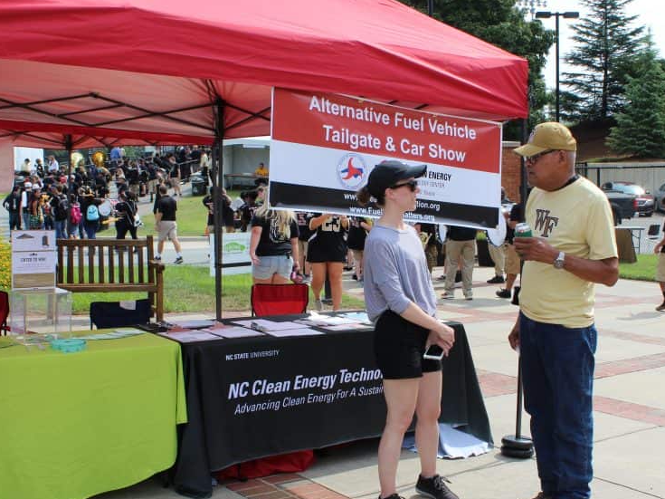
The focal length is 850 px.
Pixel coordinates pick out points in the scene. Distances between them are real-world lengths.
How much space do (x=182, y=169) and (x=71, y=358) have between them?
43991 millimetres

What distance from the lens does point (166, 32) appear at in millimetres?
4488

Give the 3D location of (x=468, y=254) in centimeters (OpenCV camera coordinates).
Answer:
(212, 9, 1323)

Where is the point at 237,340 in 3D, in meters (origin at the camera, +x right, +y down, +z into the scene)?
(-0.58, 0.55, 5.20)

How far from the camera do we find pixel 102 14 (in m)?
4.29

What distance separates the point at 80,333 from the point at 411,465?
226cm

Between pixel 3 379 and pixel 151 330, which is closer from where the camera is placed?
pixel 3 379

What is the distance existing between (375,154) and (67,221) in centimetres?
2209

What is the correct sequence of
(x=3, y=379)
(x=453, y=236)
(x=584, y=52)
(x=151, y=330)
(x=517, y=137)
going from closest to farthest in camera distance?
(x=3, y=379), (x=151, y=330), (x=453, y=236), (x=517, y=137), (x=584, y=52)

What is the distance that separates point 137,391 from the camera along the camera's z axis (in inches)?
189

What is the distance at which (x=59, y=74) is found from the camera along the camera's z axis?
245 inches

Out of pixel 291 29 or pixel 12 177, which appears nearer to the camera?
pixel 291 29

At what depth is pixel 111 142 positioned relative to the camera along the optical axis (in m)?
9.70

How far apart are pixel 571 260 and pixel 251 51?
2.10 meters

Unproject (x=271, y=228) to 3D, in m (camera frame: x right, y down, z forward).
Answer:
(-0.65, -0.22, 9.18)

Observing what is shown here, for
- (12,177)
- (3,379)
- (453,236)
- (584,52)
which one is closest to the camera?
(3,379)

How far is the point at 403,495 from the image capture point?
4846mm

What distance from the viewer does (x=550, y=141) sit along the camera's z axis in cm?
425

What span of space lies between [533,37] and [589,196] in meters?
48.1

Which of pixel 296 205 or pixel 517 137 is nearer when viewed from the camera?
pixel 296 205

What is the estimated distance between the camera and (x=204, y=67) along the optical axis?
4629 mm

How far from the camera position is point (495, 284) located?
15243mm

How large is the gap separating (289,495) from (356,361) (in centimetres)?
104
